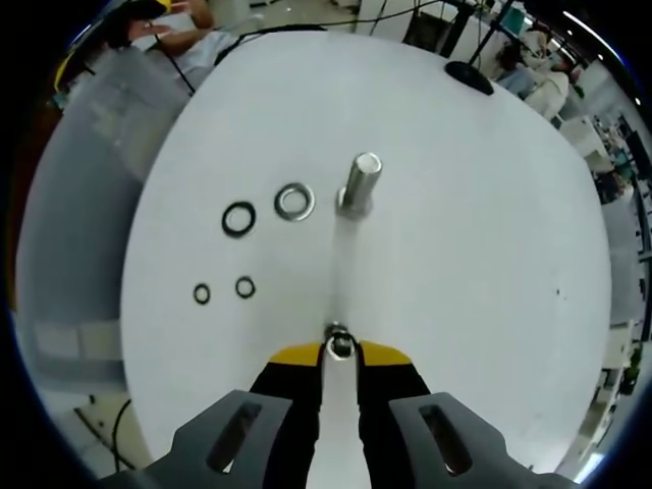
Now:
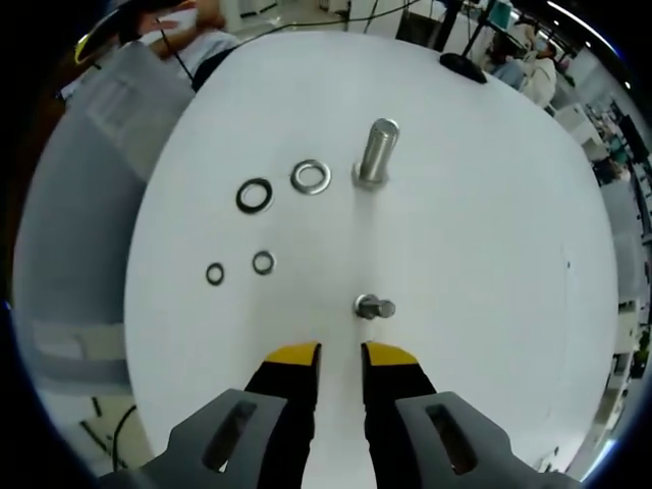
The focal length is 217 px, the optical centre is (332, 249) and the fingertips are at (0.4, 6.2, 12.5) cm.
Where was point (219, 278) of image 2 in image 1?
[206, 298]
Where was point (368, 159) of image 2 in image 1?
[350, 190]
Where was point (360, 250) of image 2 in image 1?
[338, 278]
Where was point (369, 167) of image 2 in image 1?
[351, 197]
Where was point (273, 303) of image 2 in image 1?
[255, 324]
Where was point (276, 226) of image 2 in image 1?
[259, 251]
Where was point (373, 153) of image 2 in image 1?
[354, 186]
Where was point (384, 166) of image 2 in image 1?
[368, 196]
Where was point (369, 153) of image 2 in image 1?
[351, 186]
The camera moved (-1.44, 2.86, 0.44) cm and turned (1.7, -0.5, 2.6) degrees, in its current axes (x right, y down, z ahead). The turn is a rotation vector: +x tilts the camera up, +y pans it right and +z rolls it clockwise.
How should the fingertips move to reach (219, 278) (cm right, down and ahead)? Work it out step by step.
Same point in image 1: (206, 298)
Lens distortion: too large to triangulate
Depth ≈ 15.6 cm
Right of the camera ≈ -9.0 cm
Down from the camera ≈ 2.3 cm
Offset = (right, down, depth) - fingertips = (-9.0, 2.3, 15.6) - (0.4, 6.2, 12.5) = (-9.4, -3.9, 3.1) cm
Is that point where the fingertips would close? no
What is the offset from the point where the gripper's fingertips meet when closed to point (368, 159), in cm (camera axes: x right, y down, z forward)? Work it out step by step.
Same point in image 1: (350, 190)
Lens distortion: too large to triangulate
Depth ≈ 15.2 cm
Right of the camera ≈ 2.7 cm
Down from the camera ≈ -6.8 cm
Offset = (right, down, depth) - fingertips = (2.7, -6.8, 15.2) - (0.4, 6.2, 12.5) = (2.3, -13.0, 2.7) cm
Is that point where the fingertips would close? no
